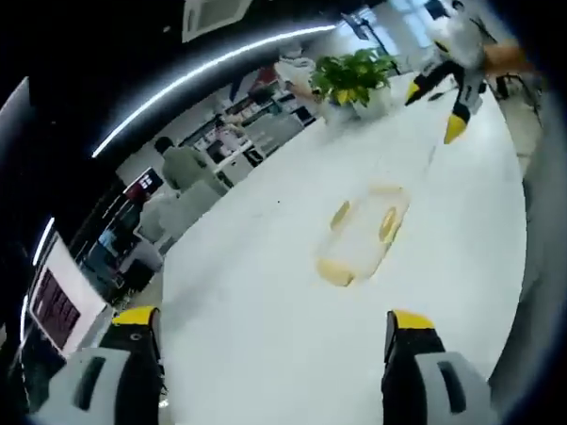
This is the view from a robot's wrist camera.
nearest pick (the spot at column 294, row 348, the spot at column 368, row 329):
The spot at column 368, row 329.
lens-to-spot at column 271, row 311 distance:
11.3 inches.
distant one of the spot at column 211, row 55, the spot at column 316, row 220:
The spot at column 211, row 55.
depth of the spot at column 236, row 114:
197.8 inches.
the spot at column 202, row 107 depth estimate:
185.3 inches.
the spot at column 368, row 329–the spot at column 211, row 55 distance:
171.8 inches.
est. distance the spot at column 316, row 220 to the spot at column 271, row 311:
8.0 inches.
